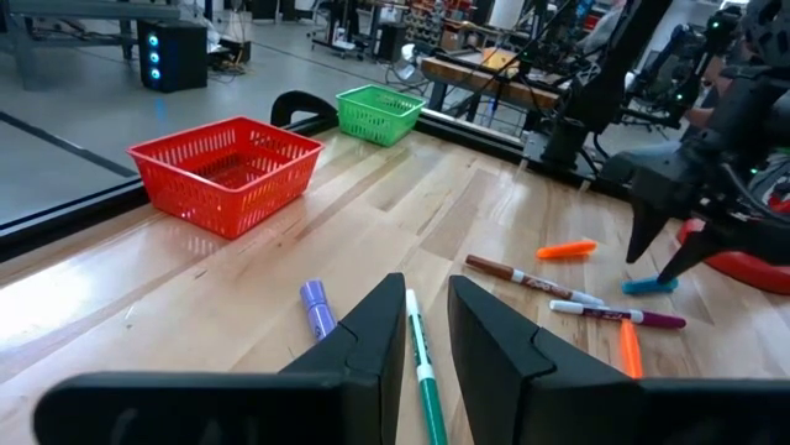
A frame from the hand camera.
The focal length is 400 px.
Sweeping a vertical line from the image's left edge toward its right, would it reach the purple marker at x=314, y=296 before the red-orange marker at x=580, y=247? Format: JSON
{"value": "yes"}
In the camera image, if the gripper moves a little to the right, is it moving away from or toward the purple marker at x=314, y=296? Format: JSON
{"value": "away from"}
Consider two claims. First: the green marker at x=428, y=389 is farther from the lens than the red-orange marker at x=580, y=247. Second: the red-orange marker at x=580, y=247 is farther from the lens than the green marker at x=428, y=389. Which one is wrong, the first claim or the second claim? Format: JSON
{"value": "the first claim"}
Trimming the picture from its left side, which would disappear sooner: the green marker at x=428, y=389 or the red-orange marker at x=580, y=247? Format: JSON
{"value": "the green marker"}
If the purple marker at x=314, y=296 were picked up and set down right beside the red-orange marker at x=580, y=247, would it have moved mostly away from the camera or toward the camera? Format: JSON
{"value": "away from the camera"}
